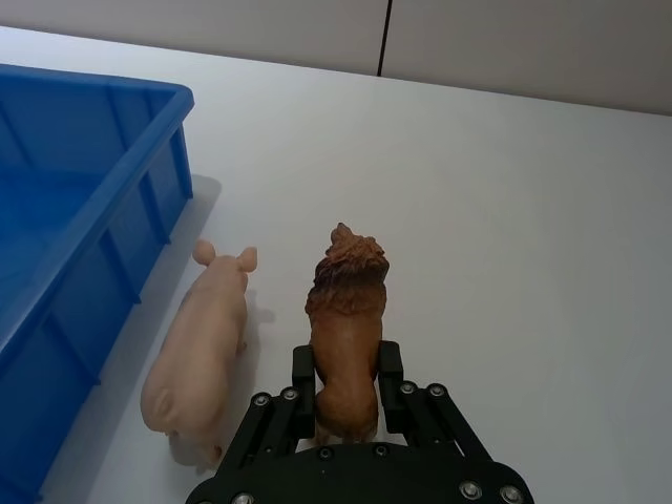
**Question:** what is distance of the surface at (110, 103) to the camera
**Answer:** roughly 257 millimetres

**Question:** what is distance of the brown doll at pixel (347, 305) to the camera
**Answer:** roughly 162 millimetres

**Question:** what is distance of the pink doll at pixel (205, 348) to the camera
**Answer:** roughly 154 millimetres

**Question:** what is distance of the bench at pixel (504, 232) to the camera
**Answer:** roughly 299 millimetres

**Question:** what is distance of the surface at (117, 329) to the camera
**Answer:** roughly 208 millimetres

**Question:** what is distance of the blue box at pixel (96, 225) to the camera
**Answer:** roughly 166 millimetres

